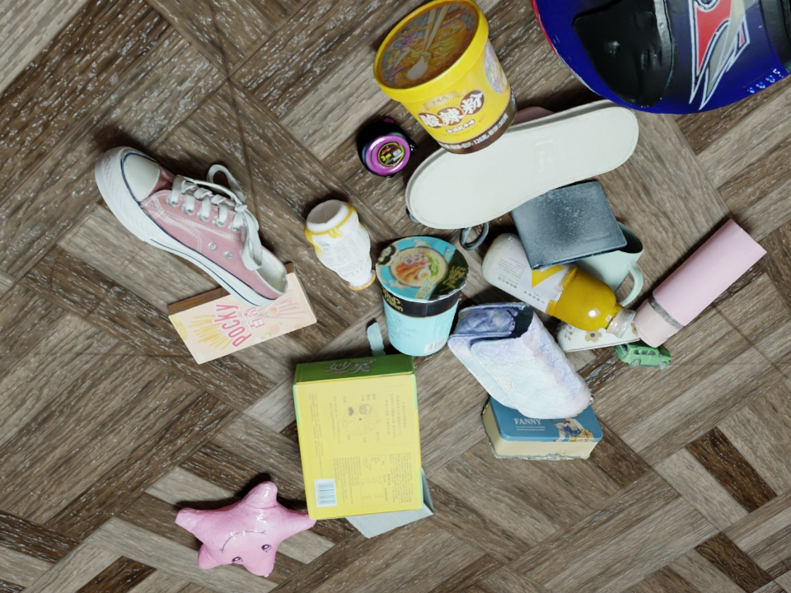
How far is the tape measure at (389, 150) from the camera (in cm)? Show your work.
Edges: (363, 125), (402, 169)
Real size ≈ 6.4 cm
Apparent size = √((402 − 363)² + (169 − 125)²) = 59 px
Focal length ≈ 760 px
Distance = focal length × real size ÷ apparent size = 760 × 6.4 ÷ 59 = 82.4 cm
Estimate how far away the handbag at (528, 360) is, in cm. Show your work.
Edges: (473, 305), (559, 418)
Real size ≈ 19.0 cm
Apparent size = √((559 − 473)² + (418 − 305)²) = 142 px
Distance = focal length × real size ÷ apparent size = 760 × 19.0 ÷ 142 = 101.7 cm
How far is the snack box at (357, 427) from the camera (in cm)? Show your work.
Edges: (358, 357), (357, 515)
Real size ≈ 21.1 cm
Apparent size = √((358 − 357)² + (515 − 357)²) = 158 px
Distance = focal length × real size ÷ apparent size = 760 × 21.1 ÷ 158 = 101.5 cm
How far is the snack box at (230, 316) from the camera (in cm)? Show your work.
Edges: (179, 337), (305, 292)
Real size ≈ 16.1 cm
Apparent size = √((305 − 179)² + (337 − 292)²) = 134 px
Distance = focal length × real size ÷ apparent size = 760 × 16.1 ÷ 134 = 91.3 cm
